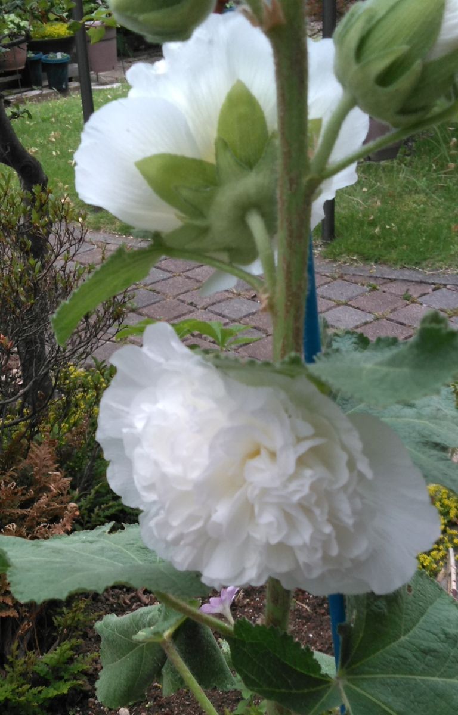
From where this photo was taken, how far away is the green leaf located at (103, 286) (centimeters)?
38.4 cm.
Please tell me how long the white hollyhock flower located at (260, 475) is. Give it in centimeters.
10.1 cm.
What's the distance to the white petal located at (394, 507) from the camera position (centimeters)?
33.7 cm.
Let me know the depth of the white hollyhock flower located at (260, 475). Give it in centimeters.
33.1 cm.
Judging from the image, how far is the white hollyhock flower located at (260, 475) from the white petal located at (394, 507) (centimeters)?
4.0 cm.
